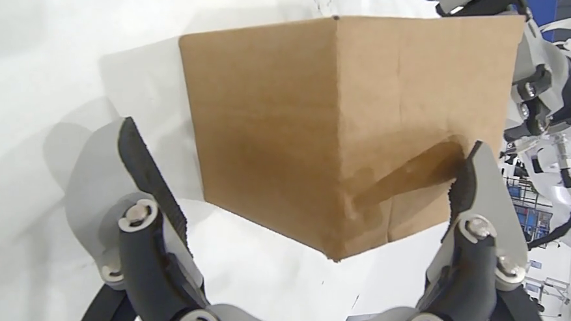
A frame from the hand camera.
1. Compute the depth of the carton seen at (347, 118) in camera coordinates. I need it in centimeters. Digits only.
9.2
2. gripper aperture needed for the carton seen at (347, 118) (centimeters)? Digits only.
7.7
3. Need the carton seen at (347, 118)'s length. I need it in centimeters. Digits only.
13.7
